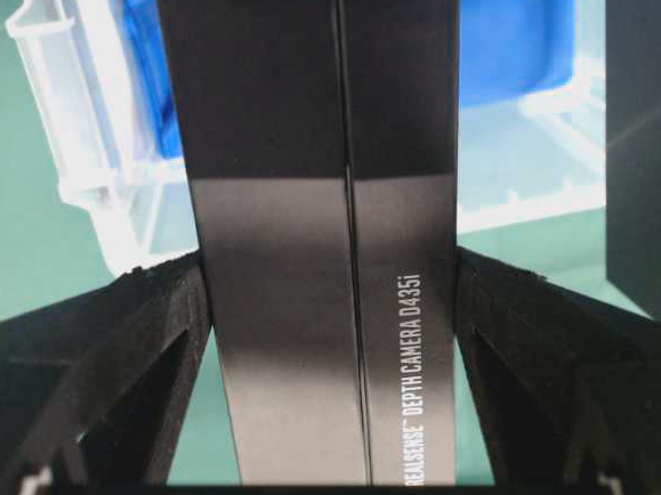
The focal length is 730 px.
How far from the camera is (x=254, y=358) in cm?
16.6

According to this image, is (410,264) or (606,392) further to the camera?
(410,264)

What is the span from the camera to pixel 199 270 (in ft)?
0.531

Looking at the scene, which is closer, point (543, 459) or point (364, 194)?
point (543, 459)

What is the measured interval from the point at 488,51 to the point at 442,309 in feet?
1.156

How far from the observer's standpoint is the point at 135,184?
370 millimetres

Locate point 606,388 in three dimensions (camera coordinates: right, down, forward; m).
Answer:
(0.035, 0.018, 0.091)

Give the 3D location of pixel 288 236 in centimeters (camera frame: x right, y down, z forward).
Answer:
(-0.9, -0.2, 15.2)

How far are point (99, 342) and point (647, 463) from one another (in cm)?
7.6

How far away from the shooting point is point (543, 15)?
46.7 centimetres

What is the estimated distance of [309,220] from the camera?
151mm

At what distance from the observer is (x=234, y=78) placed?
0.136 m

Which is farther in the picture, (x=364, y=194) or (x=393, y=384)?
(x=393, y=384)

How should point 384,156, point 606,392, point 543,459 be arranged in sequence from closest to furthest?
point 606,392
point 543,459
point 384,156

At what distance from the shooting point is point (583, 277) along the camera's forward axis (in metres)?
0.583

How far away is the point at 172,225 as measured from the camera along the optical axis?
1.284 ft

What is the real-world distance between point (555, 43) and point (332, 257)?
37.7 cm

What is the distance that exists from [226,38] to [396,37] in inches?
1.23

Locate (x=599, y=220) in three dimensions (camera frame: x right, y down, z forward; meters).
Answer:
(0.209, -0.021, 0.564)

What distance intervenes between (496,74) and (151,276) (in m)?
0.390

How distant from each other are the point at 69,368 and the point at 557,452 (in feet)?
0.259

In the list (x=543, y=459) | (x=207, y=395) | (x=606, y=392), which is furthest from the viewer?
(x=207, y=395)

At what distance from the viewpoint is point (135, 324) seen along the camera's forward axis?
0.402 feet
